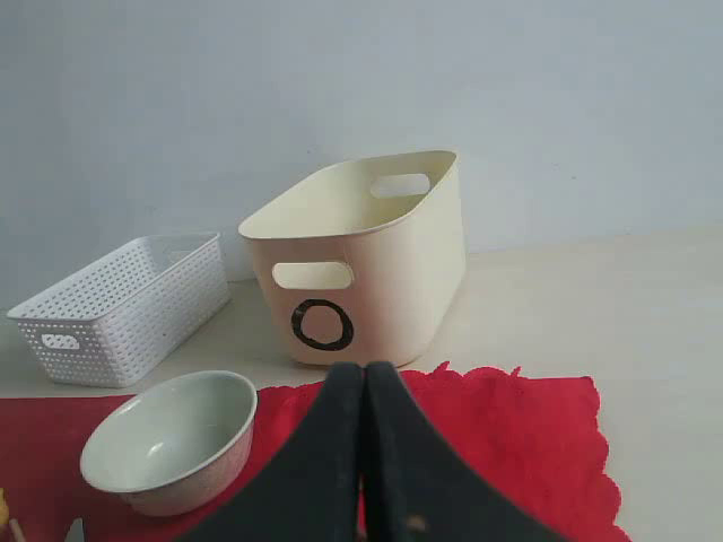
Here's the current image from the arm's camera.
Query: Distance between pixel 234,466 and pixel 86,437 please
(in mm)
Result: 178 millimeters
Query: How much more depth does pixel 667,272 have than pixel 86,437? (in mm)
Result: 83 millimeters
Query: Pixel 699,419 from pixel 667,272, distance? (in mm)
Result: 221 millimeters
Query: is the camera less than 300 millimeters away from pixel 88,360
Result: No
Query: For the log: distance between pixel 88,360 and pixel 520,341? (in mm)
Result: 428 millimeters
